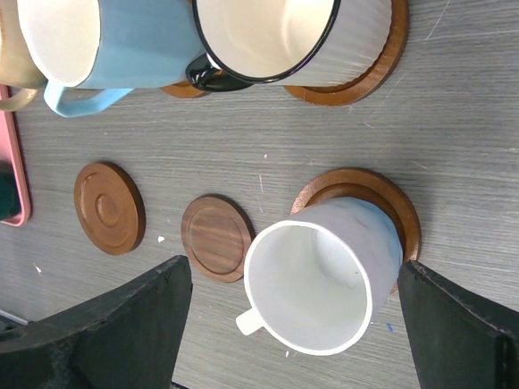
Are my finger tips less than 40 centimetres off from the white cup at 288,42? -> yes
If I wanted my jaws lined up with the brown coaster at 110,210, how far would I slide sideways? No need to be exact. Spell it out. -> left by twenty-two centimetres
If we only count the gripper's forward direction, how far is the brown coaster at 110,210 from the fingertips? No need to be exact. Spell it out. -> twenty-one centimetres
